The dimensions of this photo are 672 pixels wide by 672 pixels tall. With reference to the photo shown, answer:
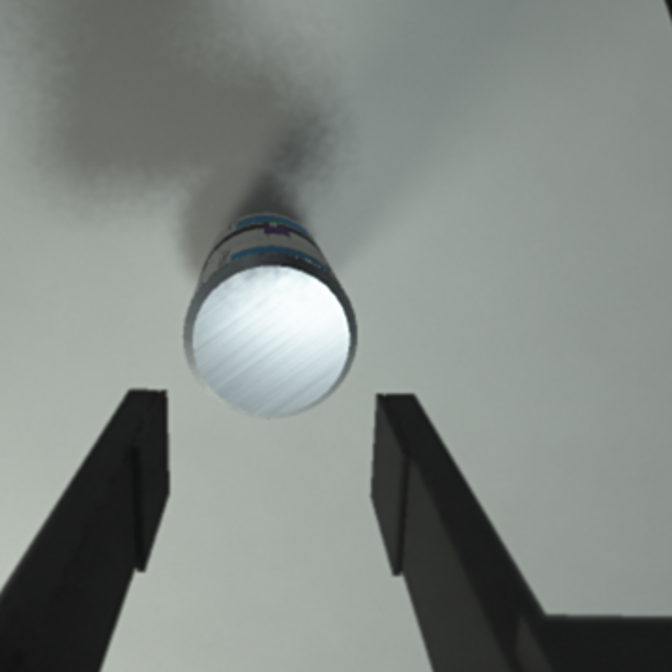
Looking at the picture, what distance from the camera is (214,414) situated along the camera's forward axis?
1.172 feet

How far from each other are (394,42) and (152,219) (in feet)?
0.52

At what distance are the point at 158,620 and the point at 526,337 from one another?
302 millimetres

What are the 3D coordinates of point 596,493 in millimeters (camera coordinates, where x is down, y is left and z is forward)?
(100, -165, 411)

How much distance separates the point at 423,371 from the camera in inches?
14.43

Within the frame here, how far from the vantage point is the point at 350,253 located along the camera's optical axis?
1.102 feet

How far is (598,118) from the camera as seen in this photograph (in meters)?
0.33

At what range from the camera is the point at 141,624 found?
401mm

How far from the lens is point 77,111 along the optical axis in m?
0.29

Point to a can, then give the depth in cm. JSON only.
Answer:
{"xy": [268, 321], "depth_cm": 21.5}

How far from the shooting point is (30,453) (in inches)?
13.77

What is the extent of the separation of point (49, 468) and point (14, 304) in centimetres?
10.7

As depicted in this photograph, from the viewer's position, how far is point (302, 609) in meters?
0.41

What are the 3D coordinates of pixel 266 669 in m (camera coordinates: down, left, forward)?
(0.230, 0.050, 0.426)
